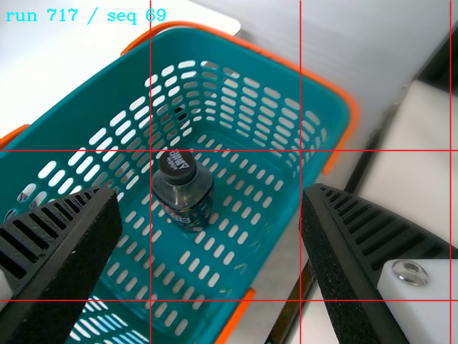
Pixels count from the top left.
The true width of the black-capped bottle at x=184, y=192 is 70 mm.
